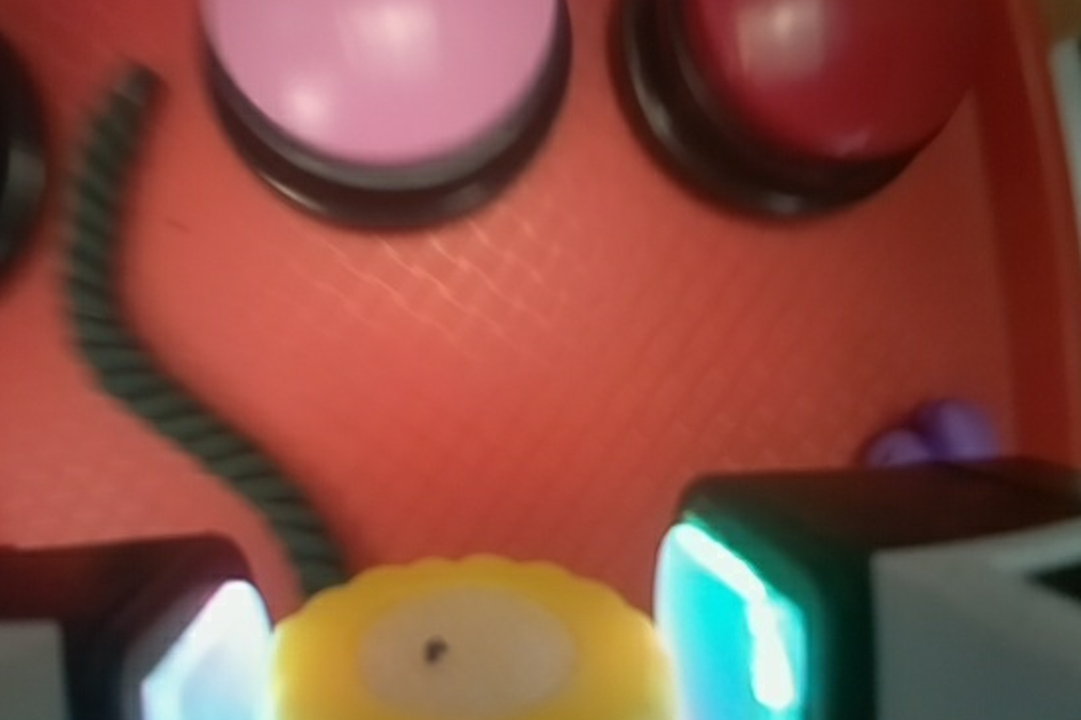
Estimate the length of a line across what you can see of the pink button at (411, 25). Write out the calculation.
True size ~ 7.1 cm
Edge pixels: (202, 25), (560, 25)
Size in pixels = 560 - 202 = 358 px
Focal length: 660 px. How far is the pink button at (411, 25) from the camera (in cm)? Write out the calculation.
Depth = focal length * true size / size in pixels = 660 * 7.1 / 358 = 13.1 cm
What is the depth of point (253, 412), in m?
0.154
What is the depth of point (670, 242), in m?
0.161
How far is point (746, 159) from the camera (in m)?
0.138
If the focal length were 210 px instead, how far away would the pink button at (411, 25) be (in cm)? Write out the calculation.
Depth = focal length * true size / size in pixels = 210 * 7.1 / 358 = 4.2 cm
